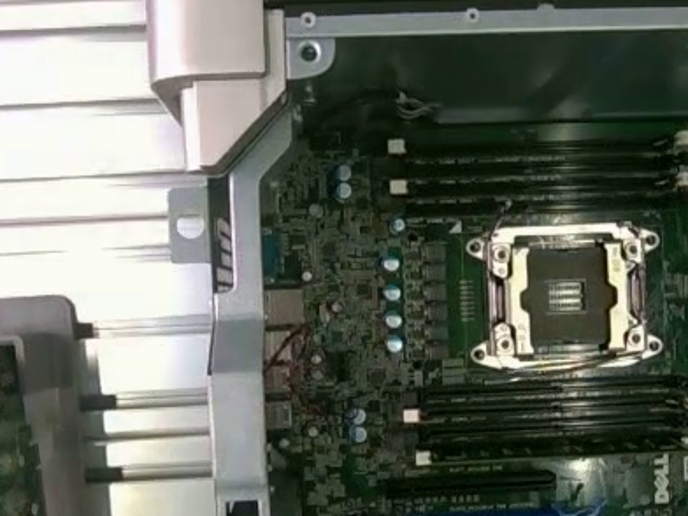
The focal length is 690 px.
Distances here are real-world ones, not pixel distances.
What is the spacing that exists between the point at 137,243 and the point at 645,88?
0.262m

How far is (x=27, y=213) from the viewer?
0.374 metres

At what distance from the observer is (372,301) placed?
35.8 cm

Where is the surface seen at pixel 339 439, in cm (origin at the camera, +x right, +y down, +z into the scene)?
(-0.2, 9.5, 35.3)

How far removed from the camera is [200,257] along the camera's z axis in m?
0.224

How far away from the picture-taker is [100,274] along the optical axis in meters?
0.373

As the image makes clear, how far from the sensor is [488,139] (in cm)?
36.3

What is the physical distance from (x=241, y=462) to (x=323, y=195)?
0.184 metres

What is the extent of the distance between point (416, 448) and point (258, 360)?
0.165 meters

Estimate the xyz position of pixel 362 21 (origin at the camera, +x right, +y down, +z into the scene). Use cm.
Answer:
(0.6, -7.1, 21.6)

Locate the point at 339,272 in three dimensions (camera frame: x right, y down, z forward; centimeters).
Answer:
(-0.2, 0.8, 35.9)

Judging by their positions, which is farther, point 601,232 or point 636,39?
point 601,232

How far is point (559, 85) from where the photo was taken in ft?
1.017

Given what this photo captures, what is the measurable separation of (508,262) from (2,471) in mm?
264

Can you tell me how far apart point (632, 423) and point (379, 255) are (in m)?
0.160

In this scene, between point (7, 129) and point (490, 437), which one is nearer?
point (490, 437)

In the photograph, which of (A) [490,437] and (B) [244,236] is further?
(A) [490,437]

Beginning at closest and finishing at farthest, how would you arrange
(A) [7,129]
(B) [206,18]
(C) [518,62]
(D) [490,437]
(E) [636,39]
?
(B) [206,18] < (E) [636,39] < (C) [518,62] < (D) [490,437] < (A) [7,129]

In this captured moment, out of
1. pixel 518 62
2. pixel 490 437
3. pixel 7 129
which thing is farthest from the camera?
pixel 7 129

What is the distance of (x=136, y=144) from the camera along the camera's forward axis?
0.378 m

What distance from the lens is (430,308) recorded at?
35.5 cm

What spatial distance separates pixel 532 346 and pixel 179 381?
189 mm

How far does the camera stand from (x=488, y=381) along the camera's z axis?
1.173 feet
